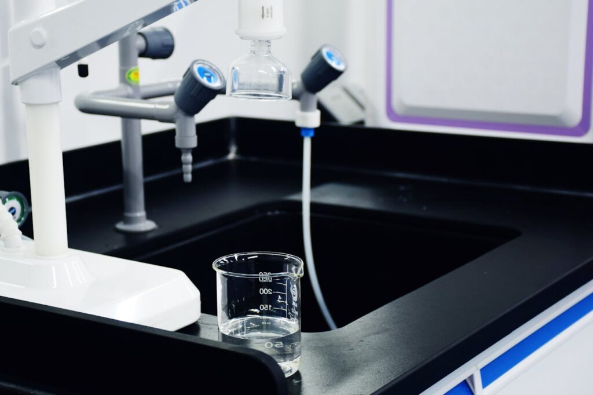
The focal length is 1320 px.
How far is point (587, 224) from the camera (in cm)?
150.3
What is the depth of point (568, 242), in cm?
142.5
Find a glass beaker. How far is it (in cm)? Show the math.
Location: (261, 304)
Endpoints: (243, 253), (287, 376)
Size in pixels = sqrt((287 - 243)**2 + (376 - 253)**2) = 131 px
True size ~ 11.3 cm
Depth = focal length * true size / size in pixels = 1320 * 11.3 / 131 = 113.9 cm
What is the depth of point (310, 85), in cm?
144.3
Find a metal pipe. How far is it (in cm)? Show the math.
Location: (132, 147)
Endpoints: (127, 37), (134, 230)
Size in pixels = sqrt((134 - 127)**2 + (230 - 37)**2) = 193 px
True size ~ 21.5 cm
Depth = focal length * true size / size in pixels = 1320 * 21.5 / 193 = 147.0 cm
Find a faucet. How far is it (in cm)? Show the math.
Location: (144, 108)
Endpoints: (130, 230), (165, 29)
Size in pixels = sqrt((165 - 130)**2 + (230 - 29)**2) = 204 px
True size ~ 21.9 cm
Depth = focal length * true size / size in pixels = 1320 * 21.9 / 204 = 141.7 cm
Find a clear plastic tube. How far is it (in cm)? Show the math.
Location: (309, 238)
Endpoints: (303, 139), (332, 329)
Size in pixels = sqrt((332 - 303)**2 + (329 - 139)**2) = 192 px
True size ~ 22.0 cm
Depth = focal length * true size / size in pixels = 1320 * 22.0 / 192 = 151.2 cm
